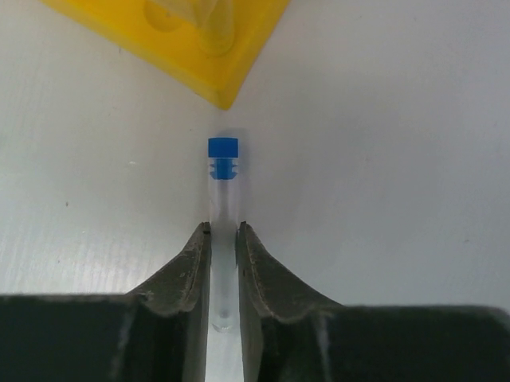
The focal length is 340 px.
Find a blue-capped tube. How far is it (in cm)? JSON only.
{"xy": [222, 146], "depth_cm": 14.1}
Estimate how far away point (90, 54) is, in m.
0.150
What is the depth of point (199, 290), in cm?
8.1
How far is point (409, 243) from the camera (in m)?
0.152
